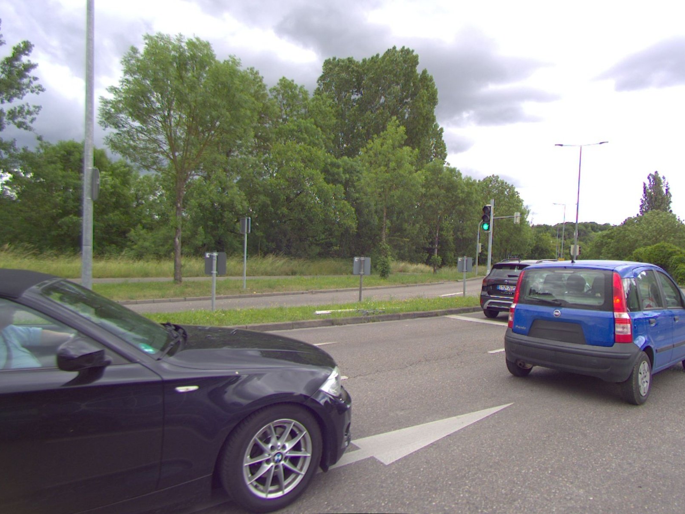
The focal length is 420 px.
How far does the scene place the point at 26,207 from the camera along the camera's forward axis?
38.5 metres

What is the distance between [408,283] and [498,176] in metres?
31.3

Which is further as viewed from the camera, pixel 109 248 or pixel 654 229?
pixel 654 229

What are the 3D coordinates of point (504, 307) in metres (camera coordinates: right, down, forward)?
(2.09, 0.63, 5.32)

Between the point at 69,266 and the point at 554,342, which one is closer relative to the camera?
the point at 554,342

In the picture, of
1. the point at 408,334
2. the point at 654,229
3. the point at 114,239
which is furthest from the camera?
the point at 654,229

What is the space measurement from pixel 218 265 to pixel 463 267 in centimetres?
840

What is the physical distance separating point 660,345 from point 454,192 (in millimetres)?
29323

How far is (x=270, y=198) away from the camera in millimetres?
30738

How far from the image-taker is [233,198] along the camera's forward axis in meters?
28.0

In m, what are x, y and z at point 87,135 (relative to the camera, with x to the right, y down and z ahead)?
(-4.72, -2.16, 8.09)

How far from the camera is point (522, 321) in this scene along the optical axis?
496cm

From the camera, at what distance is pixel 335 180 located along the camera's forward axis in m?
34.7

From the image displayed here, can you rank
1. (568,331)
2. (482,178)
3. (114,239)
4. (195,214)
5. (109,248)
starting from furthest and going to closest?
(482,178), (114,239), (109,248), (195,214), (568,331)

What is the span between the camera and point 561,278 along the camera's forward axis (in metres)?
5.56

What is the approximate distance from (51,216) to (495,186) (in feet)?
149

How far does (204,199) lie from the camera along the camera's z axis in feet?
91.5

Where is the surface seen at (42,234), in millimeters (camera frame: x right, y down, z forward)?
(-25334, -1835, 37063)

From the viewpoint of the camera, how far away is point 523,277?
509 cm

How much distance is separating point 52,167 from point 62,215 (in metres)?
4.00

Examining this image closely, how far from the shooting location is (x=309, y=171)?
1159 inches

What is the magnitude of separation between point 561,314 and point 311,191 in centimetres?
2807

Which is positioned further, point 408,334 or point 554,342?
point 408,334
